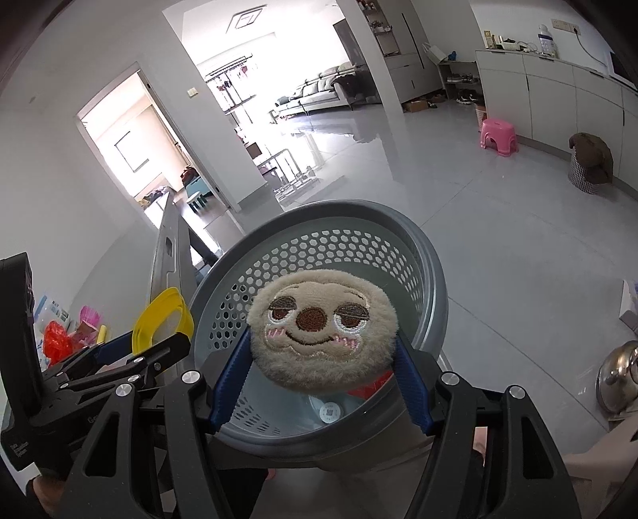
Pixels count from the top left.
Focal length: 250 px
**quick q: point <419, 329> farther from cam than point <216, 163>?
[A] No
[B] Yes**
[A]

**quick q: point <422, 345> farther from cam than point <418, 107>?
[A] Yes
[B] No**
[B]

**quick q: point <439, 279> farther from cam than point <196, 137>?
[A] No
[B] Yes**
[A]

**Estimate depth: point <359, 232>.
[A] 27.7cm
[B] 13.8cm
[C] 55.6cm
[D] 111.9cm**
[A]

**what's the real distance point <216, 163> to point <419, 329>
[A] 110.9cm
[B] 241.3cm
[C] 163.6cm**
[B]

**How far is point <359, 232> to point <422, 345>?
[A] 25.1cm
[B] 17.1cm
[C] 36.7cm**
[B]

